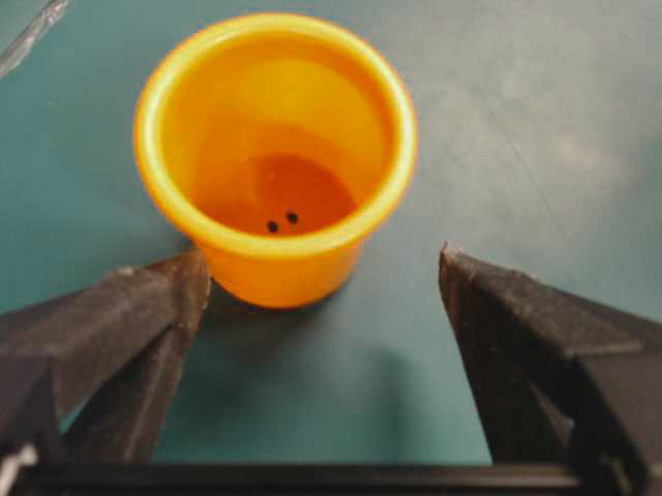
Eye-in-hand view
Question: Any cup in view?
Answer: yep

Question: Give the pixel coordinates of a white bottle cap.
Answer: not found

